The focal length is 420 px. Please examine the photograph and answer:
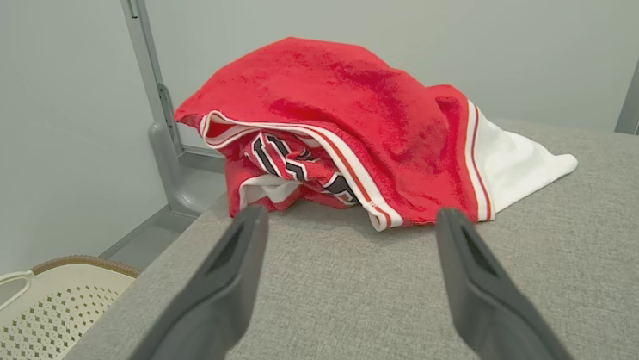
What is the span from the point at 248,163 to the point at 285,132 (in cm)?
4.3

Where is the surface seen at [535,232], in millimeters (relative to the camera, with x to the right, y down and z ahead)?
(152, 37, 285)

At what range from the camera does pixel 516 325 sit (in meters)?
0.070

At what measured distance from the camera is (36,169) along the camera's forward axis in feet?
1.998

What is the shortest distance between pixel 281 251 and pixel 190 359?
229 mm

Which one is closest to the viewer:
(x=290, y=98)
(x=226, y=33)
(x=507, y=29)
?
(x=290, y=98)

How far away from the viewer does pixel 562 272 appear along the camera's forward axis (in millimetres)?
252

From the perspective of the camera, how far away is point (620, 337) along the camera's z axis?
0.693ft

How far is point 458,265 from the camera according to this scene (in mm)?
85

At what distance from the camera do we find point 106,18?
66.6 cm

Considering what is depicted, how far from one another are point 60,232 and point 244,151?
0.494m

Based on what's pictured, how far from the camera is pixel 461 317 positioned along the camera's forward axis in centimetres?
8.3

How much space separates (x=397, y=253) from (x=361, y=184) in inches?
2.10

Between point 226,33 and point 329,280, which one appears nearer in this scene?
point 329,280

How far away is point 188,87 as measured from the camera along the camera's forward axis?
0.997 metres

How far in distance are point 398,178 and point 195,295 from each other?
22.8cm

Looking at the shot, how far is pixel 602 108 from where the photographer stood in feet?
2.259

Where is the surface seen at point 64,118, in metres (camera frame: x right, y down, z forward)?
(-0.377, -0.091, 0.633)

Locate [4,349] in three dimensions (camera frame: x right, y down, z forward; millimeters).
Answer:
(-447, 240, 588)

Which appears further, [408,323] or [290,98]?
[290,98]

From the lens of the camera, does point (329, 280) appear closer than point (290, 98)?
Yes

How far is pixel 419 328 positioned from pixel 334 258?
76 millimetres

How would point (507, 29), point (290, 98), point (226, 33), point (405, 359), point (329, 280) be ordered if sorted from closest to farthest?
point (405, 359), point (329, 280), point (290, 98), point (507, 29), point (226, 33)
